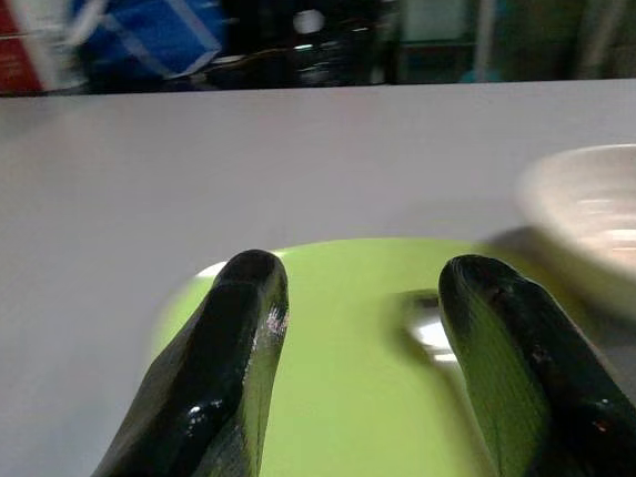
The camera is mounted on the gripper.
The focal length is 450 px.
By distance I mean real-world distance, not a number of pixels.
Operator: Any idea how far the spot at pixel (265, 332) is from the spot at pixel (375, 399)?
Robot: 0.14 metres
Operator: Ranking the spot at pixel (412, 358) and the spot at pixel (261, 277) by distance from the camera, which comes out farther?
Robot: The spot at pixel (412, 358) is deeper.
Operator: depth of the spot at pixel (375, 399)
Robot: About 0.20 metres from the camera.
Operator: Depth of the spot at pixel (394, 379) from the viewer?
Robot: It's 0.21 metres away.
Operator: please estimate depth for the spot at pixel (265, 332)
Robot: 0.08 metres.
